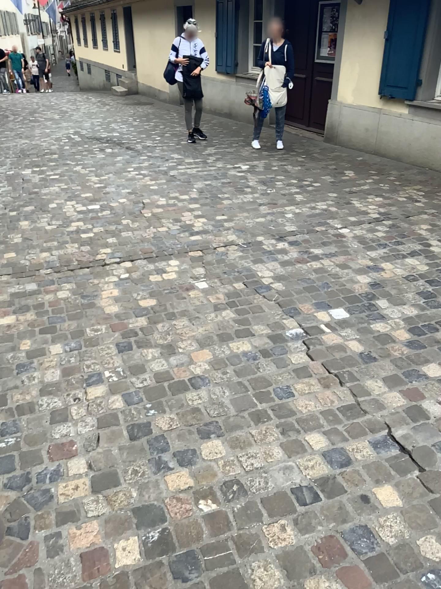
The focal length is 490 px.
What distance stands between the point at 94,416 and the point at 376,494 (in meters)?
1.14

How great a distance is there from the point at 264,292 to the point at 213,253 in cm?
67

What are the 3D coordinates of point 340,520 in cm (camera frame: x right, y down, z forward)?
(40, 76, 161)

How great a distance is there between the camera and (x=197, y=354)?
2438 mm

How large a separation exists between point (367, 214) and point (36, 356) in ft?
10.1

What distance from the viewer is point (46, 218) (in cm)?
425

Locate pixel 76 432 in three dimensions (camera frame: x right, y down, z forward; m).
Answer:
(-0.57, 0.58, 1.96)

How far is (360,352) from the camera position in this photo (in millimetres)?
2473

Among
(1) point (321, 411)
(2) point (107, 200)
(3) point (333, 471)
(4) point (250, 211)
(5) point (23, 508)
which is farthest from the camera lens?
(2) point (107, 200)

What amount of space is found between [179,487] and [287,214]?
9.89 feet

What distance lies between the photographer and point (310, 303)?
9.45ft

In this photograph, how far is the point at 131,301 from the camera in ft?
9.51

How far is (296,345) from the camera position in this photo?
252 cm

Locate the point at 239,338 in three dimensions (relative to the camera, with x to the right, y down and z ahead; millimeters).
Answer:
(101, 263, 2568)

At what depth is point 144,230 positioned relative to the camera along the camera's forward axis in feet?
13.0

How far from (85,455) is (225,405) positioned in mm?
609

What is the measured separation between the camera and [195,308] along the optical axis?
283cm

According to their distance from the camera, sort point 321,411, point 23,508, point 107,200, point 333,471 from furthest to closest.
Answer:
point 107,200 > point 321,411 > point 333,471 > point 23,508

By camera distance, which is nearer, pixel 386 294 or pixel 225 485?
pixel 225 485

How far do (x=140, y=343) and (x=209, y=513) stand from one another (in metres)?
1.07

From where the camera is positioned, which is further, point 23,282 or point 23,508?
point 23,282

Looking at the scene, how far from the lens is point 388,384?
225 centimetres
